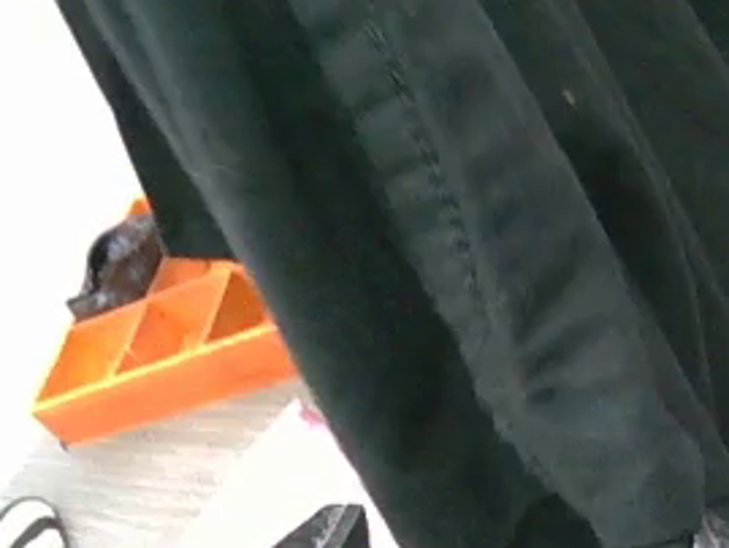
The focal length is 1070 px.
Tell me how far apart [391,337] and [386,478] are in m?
0.021

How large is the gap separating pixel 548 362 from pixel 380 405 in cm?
2.6

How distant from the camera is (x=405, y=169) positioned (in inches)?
5.14

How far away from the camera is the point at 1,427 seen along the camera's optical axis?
94.9 centimetres

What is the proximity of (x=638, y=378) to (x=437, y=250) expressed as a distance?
0.097 ft

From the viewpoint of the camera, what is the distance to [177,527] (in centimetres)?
72.9

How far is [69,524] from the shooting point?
80.4 centimetres

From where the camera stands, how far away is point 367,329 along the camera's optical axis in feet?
0.468

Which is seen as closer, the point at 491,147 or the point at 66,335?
the point at 491,147

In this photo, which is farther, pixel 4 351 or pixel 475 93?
pixel 4 351

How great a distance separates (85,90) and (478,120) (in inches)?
38.03

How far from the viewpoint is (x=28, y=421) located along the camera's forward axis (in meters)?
0.958

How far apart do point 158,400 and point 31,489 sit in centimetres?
14.0

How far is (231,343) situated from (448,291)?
641mm

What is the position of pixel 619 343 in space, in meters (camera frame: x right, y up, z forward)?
(0.032, -0.009, 0.131)

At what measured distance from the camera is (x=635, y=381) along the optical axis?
0.427 feet

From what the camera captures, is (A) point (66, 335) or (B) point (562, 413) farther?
(A) point (66, 335)

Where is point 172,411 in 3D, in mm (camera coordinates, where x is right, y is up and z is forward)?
(-142, -105, 827)

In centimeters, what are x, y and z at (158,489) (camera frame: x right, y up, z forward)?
(-14.4, -15.4, 77.3)

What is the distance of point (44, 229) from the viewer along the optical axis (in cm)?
100.1

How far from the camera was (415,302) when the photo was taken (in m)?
0.144
